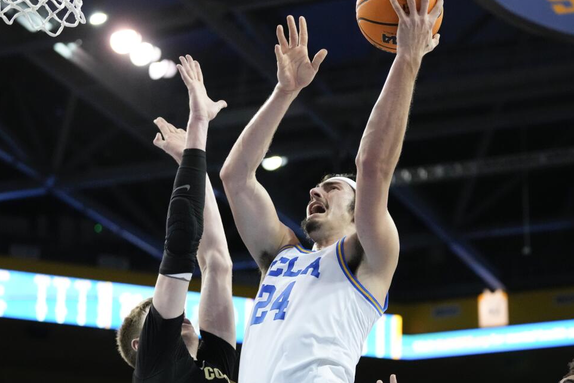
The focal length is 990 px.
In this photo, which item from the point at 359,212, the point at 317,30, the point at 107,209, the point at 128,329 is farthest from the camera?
the point at 107,209

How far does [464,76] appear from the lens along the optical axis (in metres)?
10.9

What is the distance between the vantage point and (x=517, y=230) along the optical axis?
13856 millimetres

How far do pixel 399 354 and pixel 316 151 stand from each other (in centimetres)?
439

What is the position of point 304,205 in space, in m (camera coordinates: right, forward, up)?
(0.24, 13.73, -0.19)

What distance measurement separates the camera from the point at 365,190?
3.55 metres

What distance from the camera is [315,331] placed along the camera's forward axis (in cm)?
358

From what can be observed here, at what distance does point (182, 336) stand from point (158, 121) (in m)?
1.03

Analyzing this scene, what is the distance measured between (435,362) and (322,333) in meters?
12.4

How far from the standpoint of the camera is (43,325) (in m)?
14.0

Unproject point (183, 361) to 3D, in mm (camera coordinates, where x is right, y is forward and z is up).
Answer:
(-426, 4083, -700)

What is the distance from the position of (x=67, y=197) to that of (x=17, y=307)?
1.51 meters

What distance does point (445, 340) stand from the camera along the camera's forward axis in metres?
14.7

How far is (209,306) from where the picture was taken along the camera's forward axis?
4.58 m

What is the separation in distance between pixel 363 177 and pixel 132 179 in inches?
357

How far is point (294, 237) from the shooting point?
427 centimetres

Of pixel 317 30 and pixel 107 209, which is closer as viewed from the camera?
pixel 317 30

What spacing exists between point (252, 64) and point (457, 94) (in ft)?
7.18

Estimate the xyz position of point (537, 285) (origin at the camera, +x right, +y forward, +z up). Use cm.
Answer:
(391, 1538, -147)

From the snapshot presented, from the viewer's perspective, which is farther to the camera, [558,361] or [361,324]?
[558,361]

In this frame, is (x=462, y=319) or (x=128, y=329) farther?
(x=462, y=319)

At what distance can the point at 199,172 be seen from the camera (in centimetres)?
387

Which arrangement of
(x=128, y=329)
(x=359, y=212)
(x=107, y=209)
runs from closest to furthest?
(x=359, y=212) → (x=128, y=329) → (x=107, y=209)
